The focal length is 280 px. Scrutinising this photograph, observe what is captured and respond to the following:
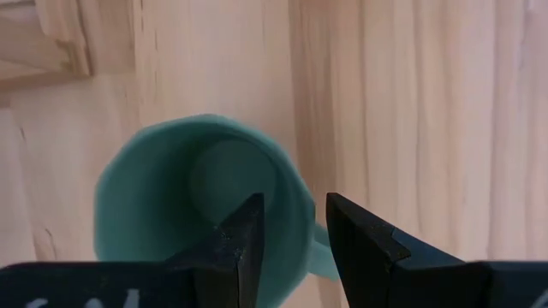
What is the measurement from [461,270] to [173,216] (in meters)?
0.15

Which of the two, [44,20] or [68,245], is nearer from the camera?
[44,20]

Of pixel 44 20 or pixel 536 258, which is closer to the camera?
pixel 44 20

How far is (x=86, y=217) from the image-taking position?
20.5 centimetres

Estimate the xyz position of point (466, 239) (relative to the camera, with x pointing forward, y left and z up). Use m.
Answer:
(0.209, -0.148, -0.063)

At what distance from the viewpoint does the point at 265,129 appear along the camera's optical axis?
0.654 feet

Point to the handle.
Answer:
(318, 256)

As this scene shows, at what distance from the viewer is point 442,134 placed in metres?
0.20

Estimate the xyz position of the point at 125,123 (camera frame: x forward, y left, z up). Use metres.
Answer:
(0.198, 0.105, 0.023)

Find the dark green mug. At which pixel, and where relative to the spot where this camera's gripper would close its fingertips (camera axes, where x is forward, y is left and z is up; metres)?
(171,205), offset (0.055, 0.069, -0.011)

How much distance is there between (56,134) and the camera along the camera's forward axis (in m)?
0.20

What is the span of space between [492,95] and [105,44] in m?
0.28

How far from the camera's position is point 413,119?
19.9 cm

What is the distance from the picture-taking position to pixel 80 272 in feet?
0.11

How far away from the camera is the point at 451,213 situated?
20.7cm

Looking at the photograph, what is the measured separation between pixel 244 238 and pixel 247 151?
0.421 ft

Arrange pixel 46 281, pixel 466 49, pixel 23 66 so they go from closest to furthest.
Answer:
pixel 46 281 < pixel 23 66 < pixel 466 49

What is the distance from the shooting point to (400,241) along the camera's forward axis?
66 millimetres

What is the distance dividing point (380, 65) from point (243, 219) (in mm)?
165
